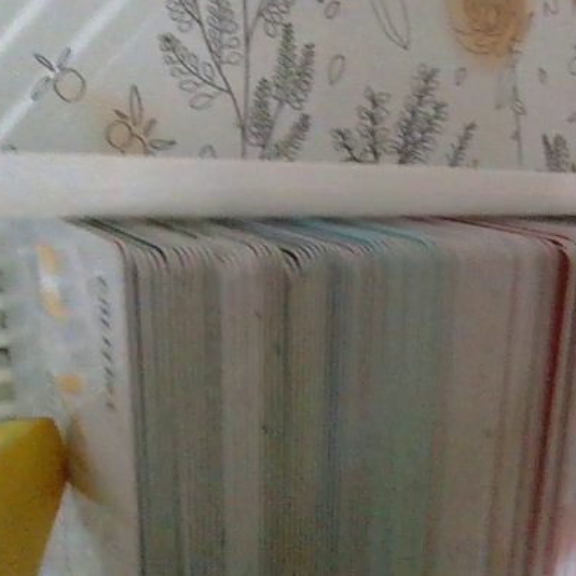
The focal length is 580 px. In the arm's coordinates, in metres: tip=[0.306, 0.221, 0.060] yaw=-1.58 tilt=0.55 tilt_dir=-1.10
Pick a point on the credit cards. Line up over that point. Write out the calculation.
Credit cards: at (359, 384)
Going straight down, the gripper lands at: (326, 440)
Offset right in the image ~ 0.000 m
Offset up in the image ~ 0.014 m
Image right, in the arm's axes = (cos(yaw), sin(yaw)) = (cos(-1.58), sin(-1.58)) = (-0.009, -1.000)
Image up, in the arm's axes = (-sin(yaw), cos(yaw)) = (1.000, -0.009)
Move = offset right * image right + offset up * image up = 0.000 * (-0.009, -1.000) + 0.014 * (1.000, -0.009) = (0.014, 0.000) m
Goal = tip + move = (0.306, 0.221) + (0.014, 0.000) = (0.320, 0.221) m
Distance to move = sqrt(0.014**2 + 0.000**2) = 0.014 m
Lined up already (within 0.02 m)? 0.014 < 0.02, so yes
